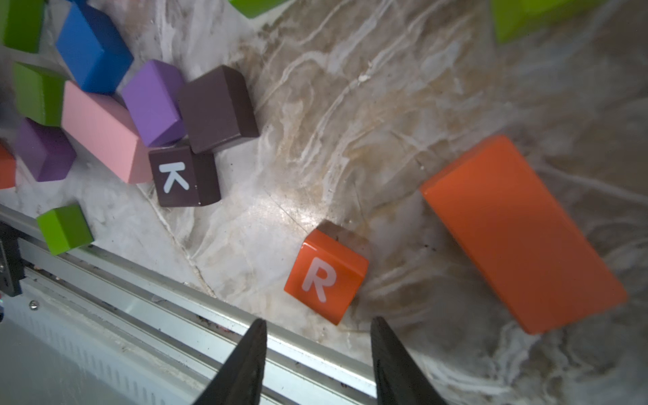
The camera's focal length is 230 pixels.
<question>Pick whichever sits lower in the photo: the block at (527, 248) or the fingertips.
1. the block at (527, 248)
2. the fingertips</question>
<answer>2</answer>
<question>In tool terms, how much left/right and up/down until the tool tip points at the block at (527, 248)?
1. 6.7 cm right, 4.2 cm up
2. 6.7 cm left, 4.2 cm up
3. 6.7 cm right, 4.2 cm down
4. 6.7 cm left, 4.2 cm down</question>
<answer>1</answer>
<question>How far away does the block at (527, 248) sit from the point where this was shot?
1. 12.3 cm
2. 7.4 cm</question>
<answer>2</answer>
